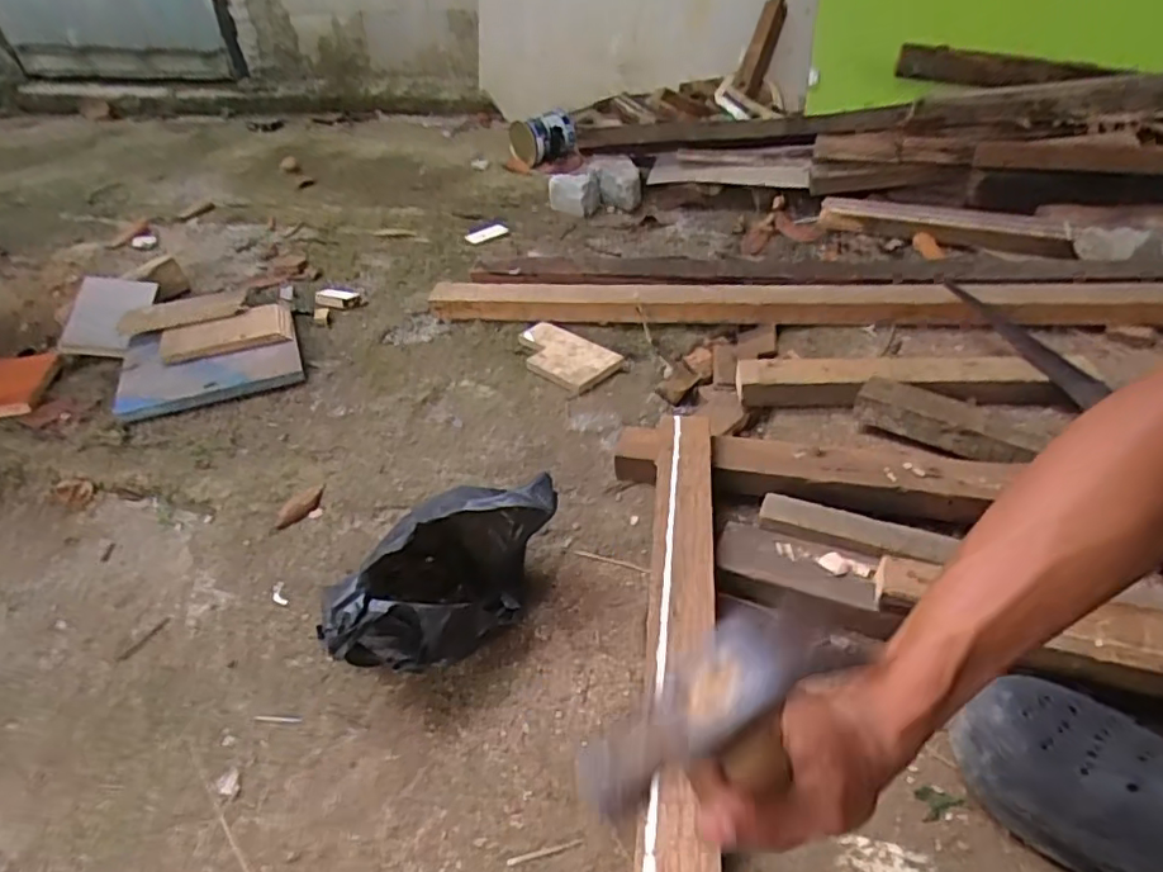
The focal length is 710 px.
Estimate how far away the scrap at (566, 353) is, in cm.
104.9
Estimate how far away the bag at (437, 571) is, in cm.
65.8
